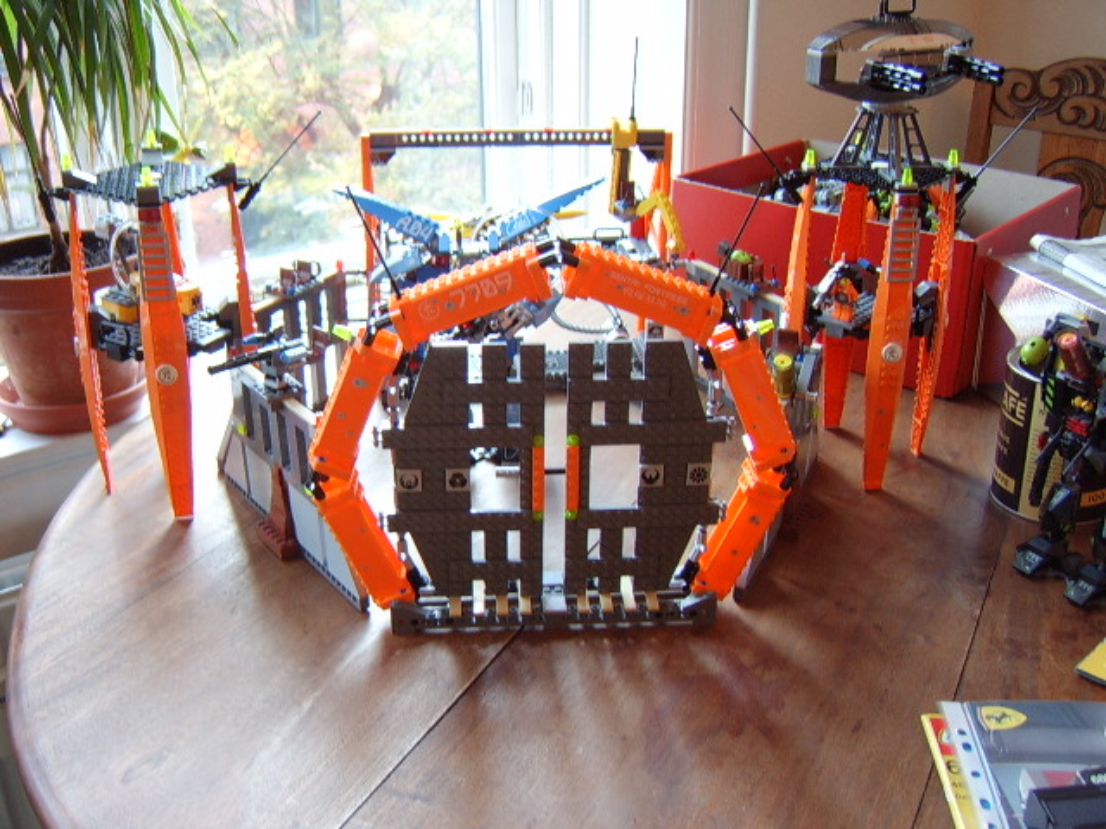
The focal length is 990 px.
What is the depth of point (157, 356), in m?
0.744
